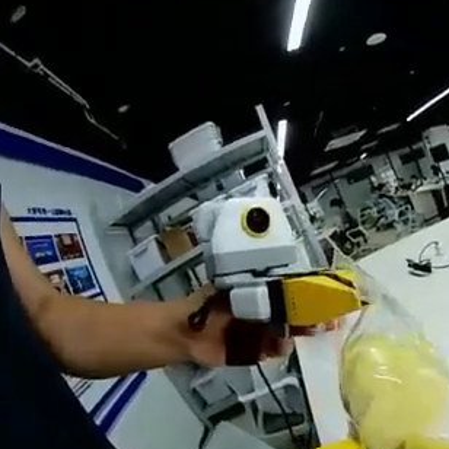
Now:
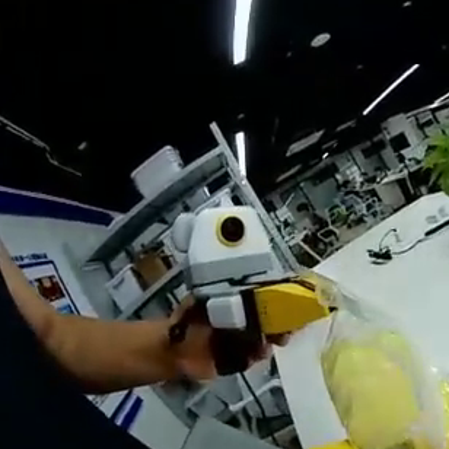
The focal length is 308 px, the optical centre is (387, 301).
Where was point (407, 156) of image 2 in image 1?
[444, 168]
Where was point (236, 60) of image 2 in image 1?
[290, 47]
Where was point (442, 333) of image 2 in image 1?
out of view
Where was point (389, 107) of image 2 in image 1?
[434, 116]
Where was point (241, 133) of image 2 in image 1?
[284, 121]
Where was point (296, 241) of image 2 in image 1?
[324, 236]
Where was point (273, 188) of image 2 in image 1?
[307, 181]
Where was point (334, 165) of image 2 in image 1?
[371, 167]
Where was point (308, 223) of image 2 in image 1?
[338, 221]
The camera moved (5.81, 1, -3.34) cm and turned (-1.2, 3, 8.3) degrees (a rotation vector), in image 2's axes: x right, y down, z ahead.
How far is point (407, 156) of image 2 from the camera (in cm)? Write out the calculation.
Match in image 1: (444, 168)
Lens distortion: too large to triangulate
Depth by eye ≈ 535.8 cm
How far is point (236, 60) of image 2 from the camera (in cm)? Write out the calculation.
Match in image 1: (290, 47)
Lens distortion: too large to triangulate
Depth by eye ≈ 184.8 cm
